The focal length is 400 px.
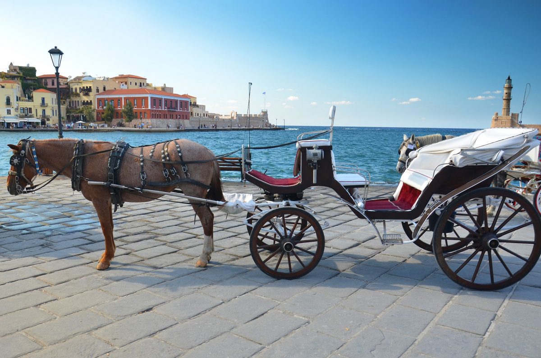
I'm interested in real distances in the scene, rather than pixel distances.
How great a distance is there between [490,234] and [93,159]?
12.7 feet

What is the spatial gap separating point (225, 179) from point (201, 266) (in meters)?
6.95

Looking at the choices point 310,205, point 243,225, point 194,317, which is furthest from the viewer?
point 310,205

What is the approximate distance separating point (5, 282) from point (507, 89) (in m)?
41.9

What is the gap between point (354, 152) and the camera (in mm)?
37500

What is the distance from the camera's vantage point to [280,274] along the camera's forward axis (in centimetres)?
372

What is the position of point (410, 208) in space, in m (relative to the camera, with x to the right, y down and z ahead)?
(1.38, 0.29, 3.93)

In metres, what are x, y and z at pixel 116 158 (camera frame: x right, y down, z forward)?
(-1.59, -0.21, 4.12)

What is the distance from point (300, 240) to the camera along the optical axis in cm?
399

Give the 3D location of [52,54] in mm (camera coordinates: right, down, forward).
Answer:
(-6616, -3762, 12109)

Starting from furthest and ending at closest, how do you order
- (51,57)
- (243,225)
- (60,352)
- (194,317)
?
1. (51,57)
2. (243,225)
3. (194,317)
4. (60,352)

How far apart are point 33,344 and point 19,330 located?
0.29 m

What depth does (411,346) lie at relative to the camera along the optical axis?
256cm

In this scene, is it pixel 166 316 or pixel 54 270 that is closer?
pixel 166 316

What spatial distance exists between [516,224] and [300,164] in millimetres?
3948

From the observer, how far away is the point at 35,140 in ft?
13.9

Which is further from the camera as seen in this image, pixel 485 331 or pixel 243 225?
pixel 243 225

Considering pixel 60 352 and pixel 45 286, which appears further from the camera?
pixel 45 286

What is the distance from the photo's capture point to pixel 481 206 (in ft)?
12.1

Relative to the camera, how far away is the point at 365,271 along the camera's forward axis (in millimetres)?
3996

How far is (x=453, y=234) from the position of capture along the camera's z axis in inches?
209

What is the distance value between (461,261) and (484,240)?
84cm

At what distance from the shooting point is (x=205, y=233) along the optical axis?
4.16 metres
